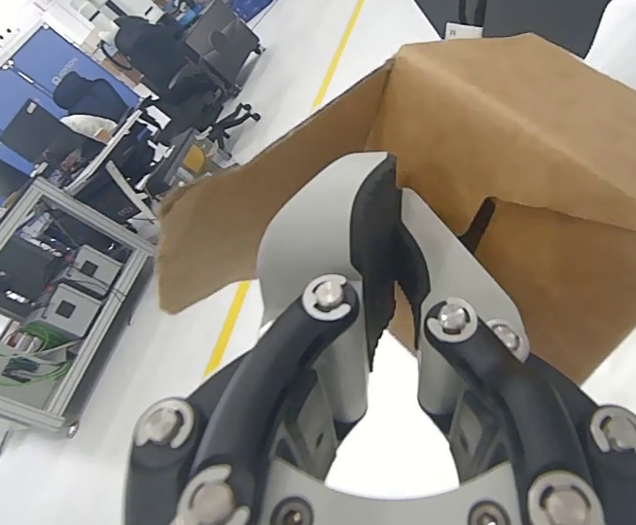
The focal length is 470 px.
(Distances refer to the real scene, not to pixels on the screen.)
how far between point (62, 177) and point (534, 502)
Reply in plain English.
Best guess: 349.5 cm.
Tell me if point (534, 502) is nearer to the camera than 3 cm. (Y/N)
N
Compute the norm of the vector from point (481, 449) to point (25, 458). Reply in plain English.
Roughly 374.4 cm in a straight line.
What's the distance from my viewpoint to point (481, 449)? Reply in plain English.
Somewhere near 8.2 cm.
Estimate the distance between the camera and point (273, 57). Reply in plain English.
It's 422.0 cm away.
Of point (62, 177) and point (410, 444), which is a longer way from the camera? Reply in plain English.
Probably point (62, 177).
which is deeper point (25, 458) or point (499, 501)
Reply in plain English.
Point (25, 458), by depth.
